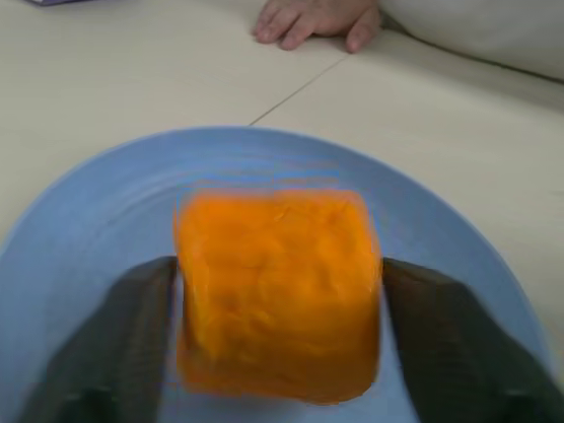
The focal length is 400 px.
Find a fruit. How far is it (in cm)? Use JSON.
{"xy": [276, 288], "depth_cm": 8.9}
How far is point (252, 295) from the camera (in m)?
0.09
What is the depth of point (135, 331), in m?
0.07
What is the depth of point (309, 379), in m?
0.09
